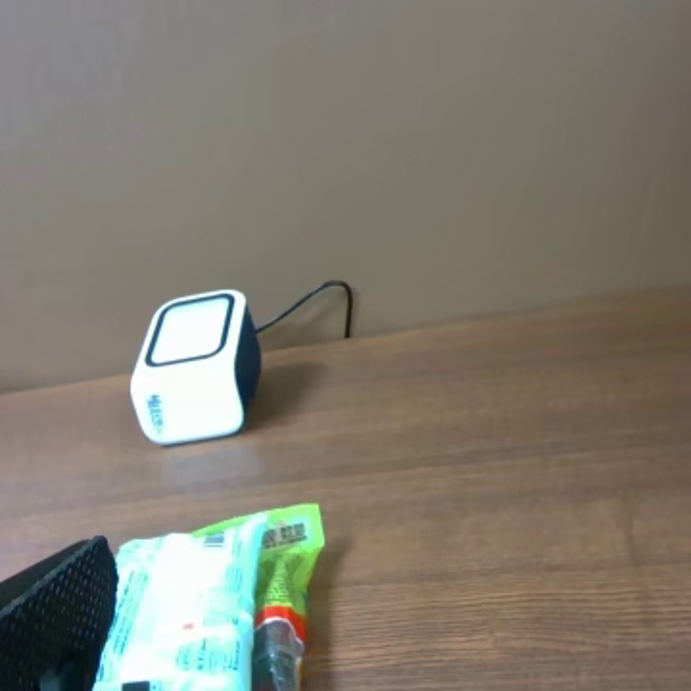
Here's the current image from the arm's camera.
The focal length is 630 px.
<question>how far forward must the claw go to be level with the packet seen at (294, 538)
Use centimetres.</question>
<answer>Estimated 19.8 centimetres.</answer>
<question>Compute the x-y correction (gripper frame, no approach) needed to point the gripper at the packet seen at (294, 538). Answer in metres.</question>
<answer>It's 0.068 metres to the left and 0.172 metres down in the gripper's frame.</answer>
